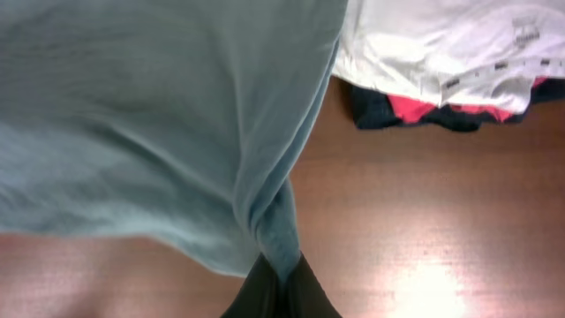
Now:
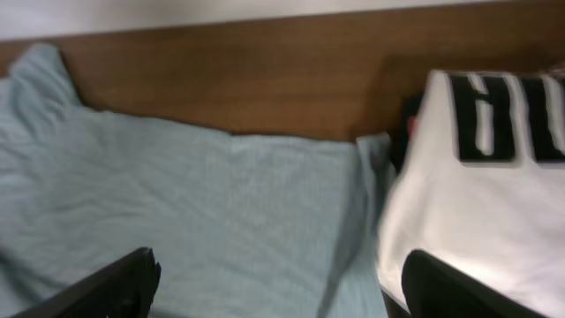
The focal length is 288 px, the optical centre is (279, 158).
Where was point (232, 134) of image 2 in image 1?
out of view
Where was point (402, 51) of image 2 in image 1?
out of view
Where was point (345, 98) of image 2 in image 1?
out of view
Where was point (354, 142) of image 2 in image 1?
out of view
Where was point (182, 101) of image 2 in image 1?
out of view
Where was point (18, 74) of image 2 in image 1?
out of view
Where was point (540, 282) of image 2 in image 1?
[438, 48]
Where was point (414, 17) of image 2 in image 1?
out of view
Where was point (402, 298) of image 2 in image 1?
[348, 77]
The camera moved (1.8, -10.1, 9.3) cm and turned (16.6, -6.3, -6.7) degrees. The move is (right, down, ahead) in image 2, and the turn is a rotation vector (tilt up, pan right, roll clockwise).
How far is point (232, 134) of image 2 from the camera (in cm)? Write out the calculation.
In image 1: out of view, so can't triangulate
Depth by eye ≈ 35.1 cm
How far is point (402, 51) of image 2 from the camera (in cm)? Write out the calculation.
In image 1: out of view, so can't triangulate
Depth by eye ≈ 33.4 cm
